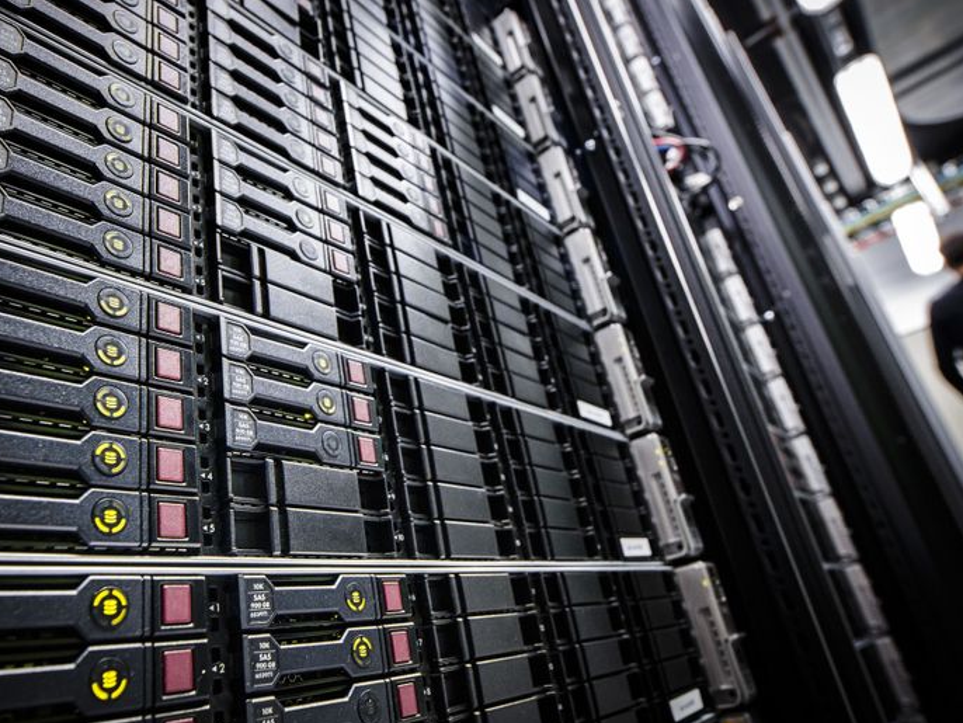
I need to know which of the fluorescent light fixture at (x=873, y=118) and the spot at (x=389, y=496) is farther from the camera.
The fluorescent light fixture at (x=873, y=118) is further.
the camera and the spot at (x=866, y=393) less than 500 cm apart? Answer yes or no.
Yes
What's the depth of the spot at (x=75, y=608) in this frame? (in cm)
I'd say 98.7 cm.
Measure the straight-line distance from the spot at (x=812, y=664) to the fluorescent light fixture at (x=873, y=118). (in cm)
Somewhere around 274.8 cm.
